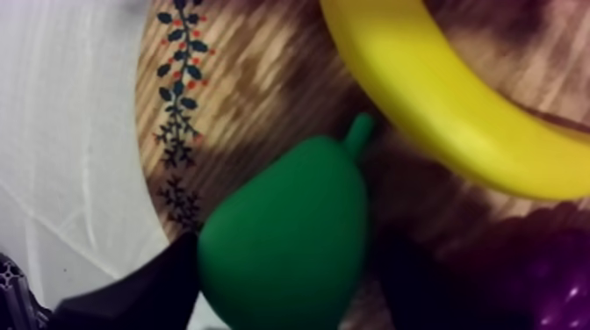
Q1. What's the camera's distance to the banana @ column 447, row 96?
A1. ~87 millimetres

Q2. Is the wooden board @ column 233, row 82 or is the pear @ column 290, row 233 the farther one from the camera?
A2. the wooden board

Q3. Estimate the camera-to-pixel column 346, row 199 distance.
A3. ~107 millimetres

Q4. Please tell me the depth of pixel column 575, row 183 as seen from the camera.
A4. ~89 millimetres

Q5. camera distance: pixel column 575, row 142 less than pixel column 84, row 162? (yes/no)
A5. yes

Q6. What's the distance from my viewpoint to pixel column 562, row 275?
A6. ~96 millimetres

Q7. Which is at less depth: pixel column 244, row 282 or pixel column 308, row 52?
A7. pixel column 244, row 282

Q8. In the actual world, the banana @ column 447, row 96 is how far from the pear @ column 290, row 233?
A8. ~60 millimetres

